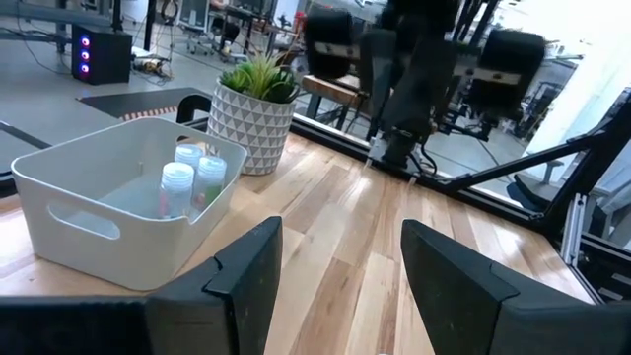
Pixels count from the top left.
[request] Of the spot at (490, 52) and the spot at (568, 66), which is a longer way from the camera? Reply in plain English.
[reply] Between the spot at (490, 52) and the spot at (568, 66), the more distant from the lens is the spot at (568, 66).
[request] Q: distance between the spot at (568, 66) and the spot at (490, 52) (meters)? Reply in plain English.
[reply] Measured point to point, the spot at (568, 66) and the spot at (490, 52) are 4.44 metres apart.
[request] How far from the spot at (265, 192) is the spot at (259, 204) (meters)? Reply in plain English.
[reply] The estimated distance from the spot at (265, 192) to the spot at (259, 204) is 0.04 metres.
[request] Measure how far the spot at (541, 131) and the spot at (570, 87) are from each other. Answer in meters. Reply in plain English.
[reply] The 3D distance between the spot at (541, 131) and the spot at (570, 87) comes to 0.53 metres.
[request] Are the camera and the spot at (541, 131) separated by more than 6.1 metres? Answer yes or no.
[reply] No
[request] Is the spot at (614, 55) further back in the scene than the spot at (265, 192)? Answer yes or no.
[reply] Yes
